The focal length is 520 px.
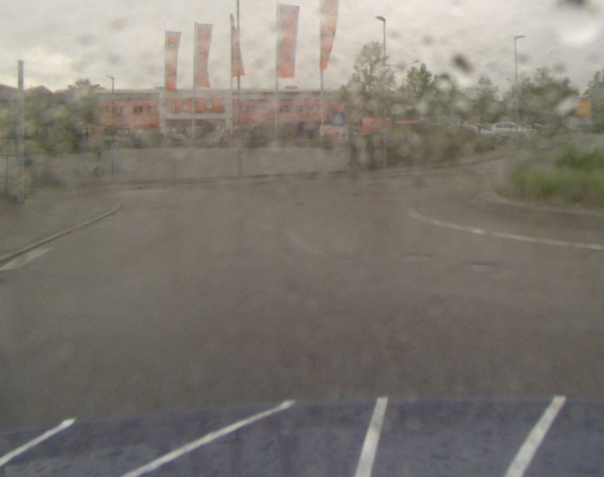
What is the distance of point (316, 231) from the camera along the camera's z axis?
32.8ft

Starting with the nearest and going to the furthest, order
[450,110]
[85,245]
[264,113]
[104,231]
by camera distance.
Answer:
[85,245]
[104,231]
[450,110]
[264,113]

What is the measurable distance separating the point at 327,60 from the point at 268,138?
6.62 meters

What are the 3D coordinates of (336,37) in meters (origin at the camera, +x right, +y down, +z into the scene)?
(1.99, -11.06, 27.65)

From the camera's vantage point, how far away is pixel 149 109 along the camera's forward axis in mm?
78988

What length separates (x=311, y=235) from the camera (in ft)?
31.6

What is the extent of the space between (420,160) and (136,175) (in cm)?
2277

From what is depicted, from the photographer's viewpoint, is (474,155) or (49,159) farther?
(49,159)

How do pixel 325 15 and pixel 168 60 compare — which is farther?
pixel 168 60

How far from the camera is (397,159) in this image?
91.3ft

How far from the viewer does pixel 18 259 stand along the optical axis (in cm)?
886

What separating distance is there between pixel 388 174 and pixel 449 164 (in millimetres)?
4159

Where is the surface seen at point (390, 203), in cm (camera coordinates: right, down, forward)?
(241, -90, 1357)

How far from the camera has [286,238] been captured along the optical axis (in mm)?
9541

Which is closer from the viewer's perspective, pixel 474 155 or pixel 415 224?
pixel 415 224

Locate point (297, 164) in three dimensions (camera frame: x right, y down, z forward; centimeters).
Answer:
(-6, -422, 3023)

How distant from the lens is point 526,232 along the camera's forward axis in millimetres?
8459

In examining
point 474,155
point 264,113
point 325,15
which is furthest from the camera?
point 264,113

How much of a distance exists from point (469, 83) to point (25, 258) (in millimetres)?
64198

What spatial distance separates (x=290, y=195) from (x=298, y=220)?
564cm

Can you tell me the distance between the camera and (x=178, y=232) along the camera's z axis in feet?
35.3

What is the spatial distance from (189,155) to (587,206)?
30.6 metres

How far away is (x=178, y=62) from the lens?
125 feet
